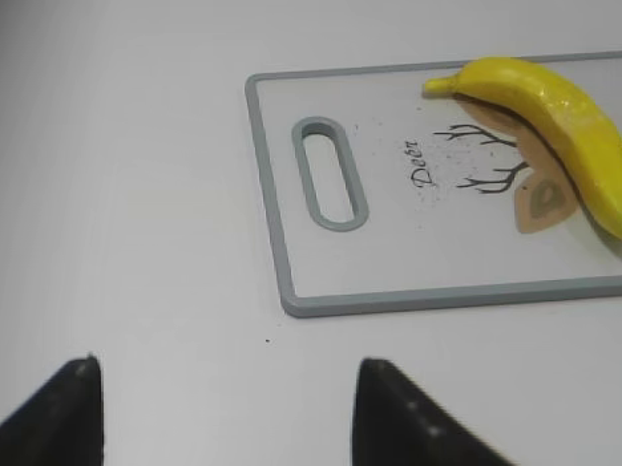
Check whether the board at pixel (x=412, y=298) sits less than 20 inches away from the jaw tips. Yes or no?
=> Yes
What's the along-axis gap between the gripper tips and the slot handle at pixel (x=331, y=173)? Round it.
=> 14 inches
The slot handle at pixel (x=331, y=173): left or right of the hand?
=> Right
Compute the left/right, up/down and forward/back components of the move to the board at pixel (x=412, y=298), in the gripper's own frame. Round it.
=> Right: 4 inches, down: 4 inches, forward: 10 inches
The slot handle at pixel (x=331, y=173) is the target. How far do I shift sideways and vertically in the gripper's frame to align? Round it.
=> Right: 3 inches, down: 2 inches
